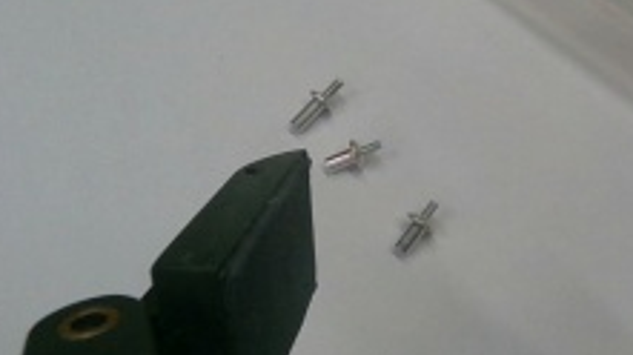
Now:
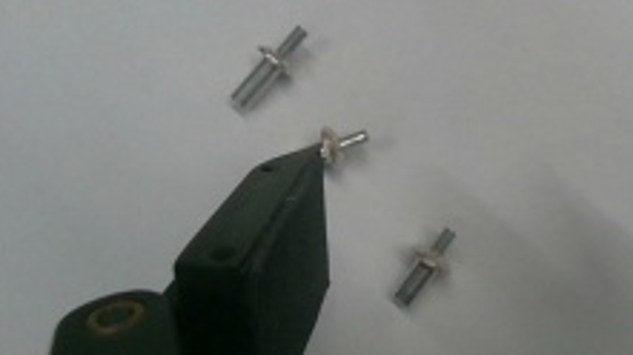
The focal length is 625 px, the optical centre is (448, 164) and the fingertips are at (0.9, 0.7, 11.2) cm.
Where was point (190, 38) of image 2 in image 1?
[264, 88]
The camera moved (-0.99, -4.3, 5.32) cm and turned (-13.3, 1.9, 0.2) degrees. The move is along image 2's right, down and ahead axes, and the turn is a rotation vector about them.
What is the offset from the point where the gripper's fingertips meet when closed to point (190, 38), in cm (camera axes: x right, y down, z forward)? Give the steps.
Same point in image 1: (264, 88)
Lens distortion: small
Corrected for the turn = (264, 88) rotated by (13.3, -1.9, -0.2) degrees = (229, -67)
Shift in y = -67 − 38 = -105 px
Pixels from centre = -67 − 164 = -231 px
Depth = (focal length × move down − pixels from centre × move ahead) ÷ shift = (625 × (-4.3) − (-231) × 5.32) ÷ (-105) = (-2687.5 − (-1228.92)) ÷ (-105) = -1458.58 ÷ (-105) = 13.9 cm
Right of the camera = (x − centre x) × depth ÷ focal length = (190 − 448) × 13.9 ÷ 625 = -5.7 cm
Down from the camera = (y − centre y) × depth ÷ focal length = (38 − 164) × 13.9 ÷ 625 = -2.8 cm
Offset = (right, down, depth) − fingertips = (-5.7, -2.8, 13.9) − (0.9, 0.7, 11.2) = (-6.6, -3.5, 2.7) cm
Between the fingers? no
